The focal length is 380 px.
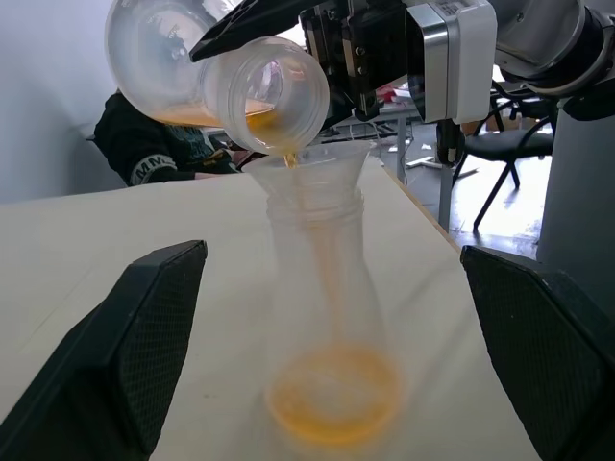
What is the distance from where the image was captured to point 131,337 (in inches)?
2.38

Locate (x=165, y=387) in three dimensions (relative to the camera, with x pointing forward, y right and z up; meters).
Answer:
(0.072, -0.027, -0.030)

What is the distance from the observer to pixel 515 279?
0.249 feet

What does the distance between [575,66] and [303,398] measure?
0.292m

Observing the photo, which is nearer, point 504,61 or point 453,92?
point 453,92

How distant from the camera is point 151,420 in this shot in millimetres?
67

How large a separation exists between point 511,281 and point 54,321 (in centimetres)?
39.8

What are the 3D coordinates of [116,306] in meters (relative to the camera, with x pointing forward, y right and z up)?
(0.064, -0.032, -0.012)

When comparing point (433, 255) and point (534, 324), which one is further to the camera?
point (433, 255)

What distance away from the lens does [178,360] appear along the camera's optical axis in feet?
0.261

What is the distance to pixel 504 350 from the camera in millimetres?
81

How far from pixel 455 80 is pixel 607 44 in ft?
0.662

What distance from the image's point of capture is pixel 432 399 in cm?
22.8

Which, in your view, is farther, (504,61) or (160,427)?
(504,61)

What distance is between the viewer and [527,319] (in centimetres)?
7.3

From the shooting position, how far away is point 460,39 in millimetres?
130

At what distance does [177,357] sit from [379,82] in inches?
5.82
